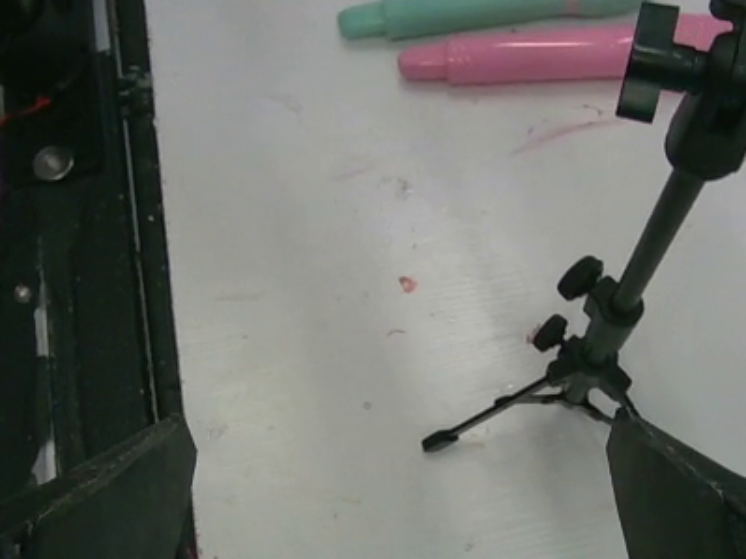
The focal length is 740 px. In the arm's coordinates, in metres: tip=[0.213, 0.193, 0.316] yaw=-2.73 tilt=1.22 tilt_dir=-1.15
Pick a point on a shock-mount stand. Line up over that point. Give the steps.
Shock-mount stand: pixel (730, 83)
Going straight down, the gripper lands at: (439, 547)
Error right in the picture ≈ 0.076 m
Error up in the picture ≈ 0.078 m
Picture right, in the arm's axes = (cos(yaw), sin(yaw)) = (cos(-2.73), sin(-2.73)) = (-0.916, -0.400)
Picture up, in the arm's axes = (-sin(yaw), cos(yaw)) = (0.400, -0.916)
Move = error right × picture right + error up × picture up = 0.076 × (-0.916, -0.400) + 0.078 × (0.400, -0.916) = (-0.038, -0.102) m
New position = tip + move = (0.213, 0.193) + (-0.038, -0.102) = (0.175, 0.091) m
Distance to move = √((-0.038)² + (-0.102)²) = 0.109 m
Already lined up (within 0.02 m)? 0.109 ≥ 0.02, so no
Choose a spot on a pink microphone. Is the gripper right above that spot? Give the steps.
Pink microphone: pixel (567, 53)
Going straight down, the gripper lands at: (439, 547)
Error right in the picture ≈ 0.097 m
Error up in the picture ≈ 0.333 m
Picture right, in the arm's axes = (cos(yaw), sin(yaw)) = (cos(-2.73), sin(-2.73)) = (-0.916, -0.400)
Picture up, in the arm's axes = (-sin(yaw), cos(yaw)) = (0.400, -0.916)
Move = error right × picture right + error up × picture up = 0.097 × (-0.916, -0.400) + 0.333 × (0.400, -0.916) = (0.044, -0.344) m
New position = tip + move = (0.213, 0.193) + (0.044, -0.344) = (0.257, -0.151) m
Distance to move = √(0.044² + (-0.344)²) = 0.347 m
Lined up (within 0.02 m)? 0.347 ≥ 0.02, so no
